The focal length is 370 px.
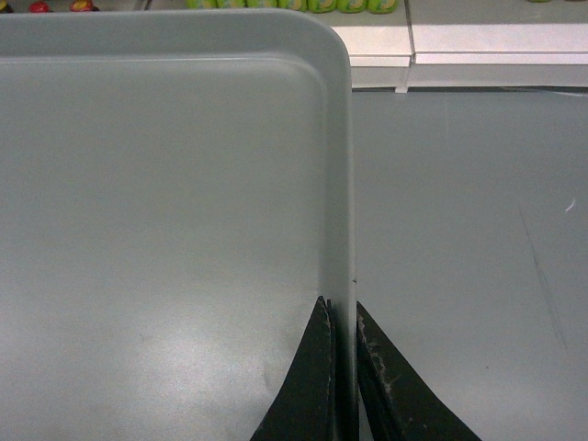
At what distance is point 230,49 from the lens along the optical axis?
0.145m

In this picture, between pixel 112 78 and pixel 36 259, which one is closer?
pixel 36 259

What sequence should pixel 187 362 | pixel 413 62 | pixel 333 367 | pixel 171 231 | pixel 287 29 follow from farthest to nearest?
1. pixel 413 62
2. pixel 287 29
3. pixel 171 231
4. pixel 187 362
5. pixel 333 367

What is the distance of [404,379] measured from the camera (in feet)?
0.225

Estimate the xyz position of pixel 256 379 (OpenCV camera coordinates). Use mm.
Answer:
(-11, 41, 96)

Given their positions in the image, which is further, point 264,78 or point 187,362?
point 264,78

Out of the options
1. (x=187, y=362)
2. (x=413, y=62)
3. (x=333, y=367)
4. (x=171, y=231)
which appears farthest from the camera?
(x=413, y=62)

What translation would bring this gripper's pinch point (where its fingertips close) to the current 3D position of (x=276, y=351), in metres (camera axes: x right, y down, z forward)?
(-0.015, 0.012, -0.002)

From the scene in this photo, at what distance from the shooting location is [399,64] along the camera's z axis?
1128 mm

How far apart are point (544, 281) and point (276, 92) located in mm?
1008

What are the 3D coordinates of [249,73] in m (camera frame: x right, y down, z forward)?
(-0.019, -0.059, 0.143)

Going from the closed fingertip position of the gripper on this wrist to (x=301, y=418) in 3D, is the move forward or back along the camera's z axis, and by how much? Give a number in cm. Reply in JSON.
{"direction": "back", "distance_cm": 4.0}

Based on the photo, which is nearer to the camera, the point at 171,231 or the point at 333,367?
the point at 333,367

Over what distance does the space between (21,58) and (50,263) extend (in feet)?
0.342

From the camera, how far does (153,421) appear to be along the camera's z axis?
3.74 inches

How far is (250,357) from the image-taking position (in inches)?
3.91

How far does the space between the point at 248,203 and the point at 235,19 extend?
7.7 centimetres

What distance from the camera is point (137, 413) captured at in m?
0.096

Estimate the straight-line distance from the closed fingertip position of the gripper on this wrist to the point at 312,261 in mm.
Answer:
16

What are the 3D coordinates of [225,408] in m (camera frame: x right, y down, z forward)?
(-0.019, 0.048, 0.094)

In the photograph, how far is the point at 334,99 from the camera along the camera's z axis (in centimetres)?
13.3

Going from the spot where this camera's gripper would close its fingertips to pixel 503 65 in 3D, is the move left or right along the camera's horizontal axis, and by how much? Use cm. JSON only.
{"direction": "right", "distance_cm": 60.7}

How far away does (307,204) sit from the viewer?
0.404 feet

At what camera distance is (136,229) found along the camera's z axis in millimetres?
120

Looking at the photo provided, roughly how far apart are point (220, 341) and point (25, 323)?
59 millimetres

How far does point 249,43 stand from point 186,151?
0.167 ft
